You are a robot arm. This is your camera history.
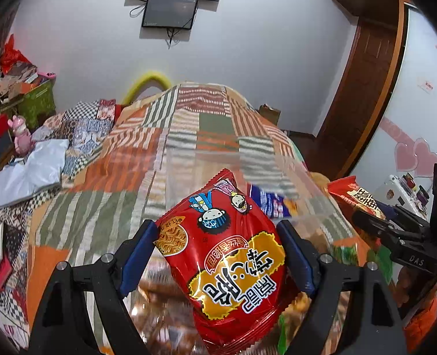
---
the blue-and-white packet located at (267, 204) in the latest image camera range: 27.3 centimeters
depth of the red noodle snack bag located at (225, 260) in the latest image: 8.9 centimeters
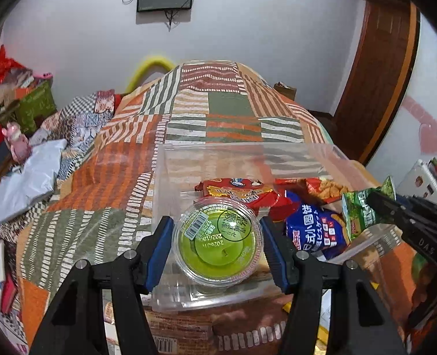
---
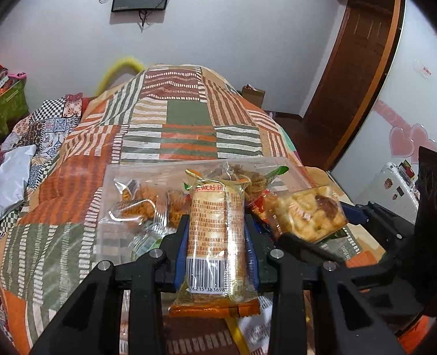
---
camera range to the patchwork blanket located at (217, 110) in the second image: 39.6 centimeters
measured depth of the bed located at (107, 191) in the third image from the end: 27.5 centimeters
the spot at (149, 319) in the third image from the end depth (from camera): 14.4 centimeters
